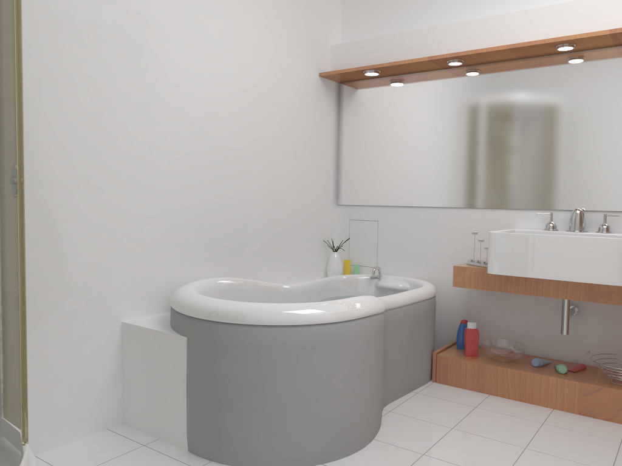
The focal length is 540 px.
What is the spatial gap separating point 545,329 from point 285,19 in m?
2.46

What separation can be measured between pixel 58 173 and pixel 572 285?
2.49m

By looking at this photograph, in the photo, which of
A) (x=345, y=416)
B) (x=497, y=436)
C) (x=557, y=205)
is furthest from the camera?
(x=557, y=205)

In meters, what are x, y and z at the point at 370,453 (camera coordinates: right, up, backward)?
(0.25, -0.94, -2.29)

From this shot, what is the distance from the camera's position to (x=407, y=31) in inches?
136

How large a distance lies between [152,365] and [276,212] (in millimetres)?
1334

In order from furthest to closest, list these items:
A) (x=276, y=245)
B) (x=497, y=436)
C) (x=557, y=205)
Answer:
(x=276, y=245) → (x=557, y=205) → (x=497, y=436)

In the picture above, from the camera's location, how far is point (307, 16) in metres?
3.57

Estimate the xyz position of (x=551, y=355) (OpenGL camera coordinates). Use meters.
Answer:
(1.41, -0.72, -3.16)

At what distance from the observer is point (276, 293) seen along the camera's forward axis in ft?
10.1

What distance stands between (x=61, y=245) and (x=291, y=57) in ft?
6.29

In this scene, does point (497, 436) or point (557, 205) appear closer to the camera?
point (497, 436)

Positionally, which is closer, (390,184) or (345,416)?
(345,416)

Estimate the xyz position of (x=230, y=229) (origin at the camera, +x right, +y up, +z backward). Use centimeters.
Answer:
(-46, 2, -308)

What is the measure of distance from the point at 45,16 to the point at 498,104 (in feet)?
8.09

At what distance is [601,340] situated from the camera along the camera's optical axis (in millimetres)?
3000

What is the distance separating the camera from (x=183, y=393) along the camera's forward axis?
2287 mm

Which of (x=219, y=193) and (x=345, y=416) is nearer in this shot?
(x=345, y=416)

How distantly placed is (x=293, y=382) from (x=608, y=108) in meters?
2.26

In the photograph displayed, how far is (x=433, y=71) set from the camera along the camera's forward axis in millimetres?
3502

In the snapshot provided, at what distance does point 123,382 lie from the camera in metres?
2.54

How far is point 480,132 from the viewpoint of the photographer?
334 cm

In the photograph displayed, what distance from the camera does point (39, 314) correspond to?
7.24ft
